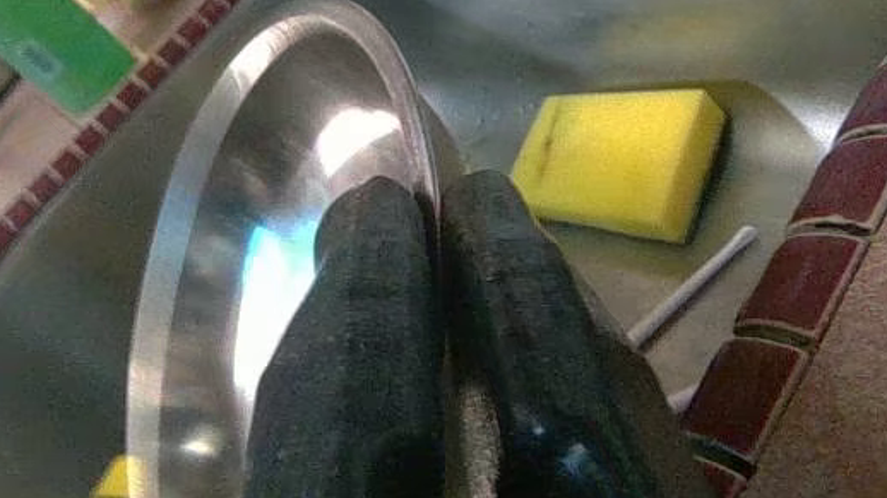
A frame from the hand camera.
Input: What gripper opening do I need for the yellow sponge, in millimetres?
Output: approximately 91 mm
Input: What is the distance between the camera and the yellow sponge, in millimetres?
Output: approximately 307 mm
